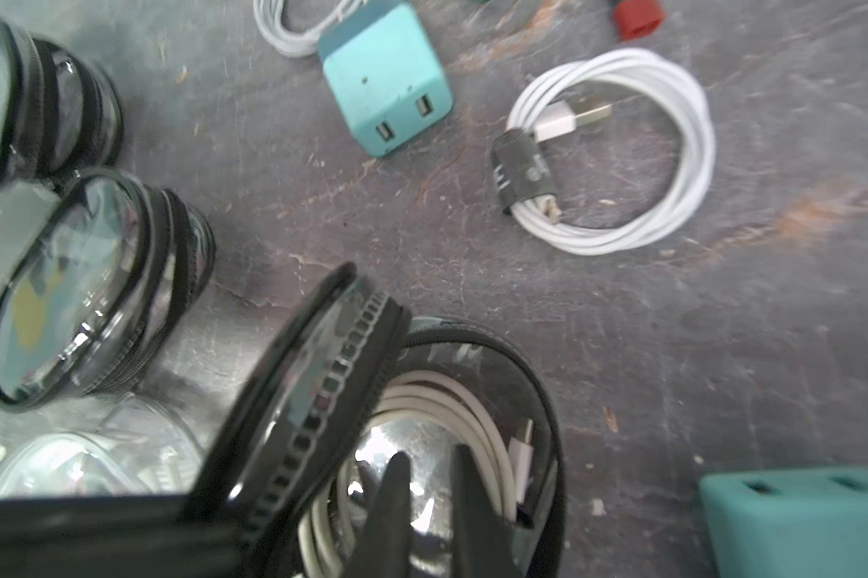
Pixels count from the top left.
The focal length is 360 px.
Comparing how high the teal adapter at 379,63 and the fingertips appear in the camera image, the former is higher.
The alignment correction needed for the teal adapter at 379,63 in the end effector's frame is 1.9cm left and 9.5cm up.
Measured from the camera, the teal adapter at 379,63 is 13.4cm away.
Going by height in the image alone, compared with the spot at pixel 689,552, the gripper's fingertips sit higher.
